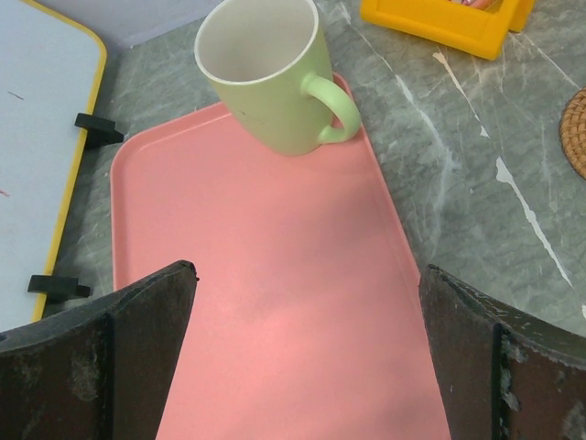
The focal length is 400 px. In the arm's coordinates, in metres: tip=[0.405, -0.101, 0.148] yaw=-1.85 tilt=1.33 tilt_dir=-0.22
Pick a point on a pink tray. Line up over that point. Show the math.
Pink tray: at (304, 366)
Spot straight below the gripper: (352, 330)
Gap right in the image ≈ -0.033 m
Gap up in the image ≈ -0.023 m
Image right, in the arm's axes = (cos(yaw), sin(yaw)) = (cos(-1.85), sin(-1.85)) = (-0.276, -0.961)
Image up, in the arm's axes = (-sin(yaw), cos(yaw)) = (0.961, -0.276)
Move = gap right × image right + gap up × image up = -0.033 × (-0.276, -0.961) + (-0.023) × (0.961, -0.276) = (-0.013, 0.038) m
Goal = tip + move = (0.405, -0.101) + (-0.013, 0.038) = (0.392, -0.063) m
Length of the move = √((-0.013)² + 0.038²) = 0.040 m
Already lined up (within 0.02 m)? 0.040 ≥ 0.02, so no
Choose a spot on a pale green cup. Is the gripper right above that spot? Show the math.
Pale green cup: at (261, 48)
Spot straight below the gripper: (352, 330)
Gap right in the image ≈ -0.052 m
Gap up in the image ≈ 0.187 m
Image right, in the arm's axes = (cos(yaw), sin(yaw)) = (cos(-1.85), sin(-1.85)) = (-0.276, -0.961)
Image up, in the arm's axes = (-sin(yaw), cos(yaw)) = (0.961, -0.276)
Move = gap right × image right + gap up × image up = -0.052 × (-0.276, -0.961) + 0.187 × (0.961, -0.276) = (0.194, -0.002) m
Goal = tip + move = (0.405, -0.101) + (0.194, -0.002) = (0.599, -0.103) m
Length of the move = √(0.194² + (-0.002)²) = 0.194 m
Lined up (within 0.02 m)? 0.194 ≥ 0.02, so no
